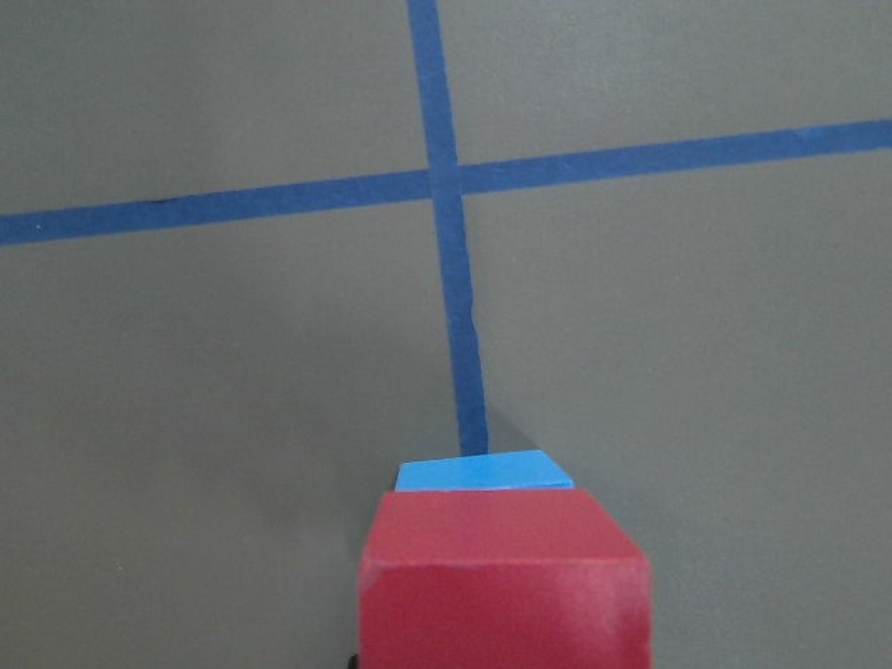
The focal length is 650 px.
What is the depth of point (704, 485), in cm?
22.1
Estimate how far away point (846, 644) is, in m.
0.22
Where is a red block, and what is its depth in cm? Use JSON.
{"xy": [496, 579], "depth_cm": 11.0}
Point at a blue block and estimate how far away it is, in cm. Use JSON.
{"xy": [516, 470], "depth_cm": 19.0}
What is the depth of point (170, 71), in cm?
21.6
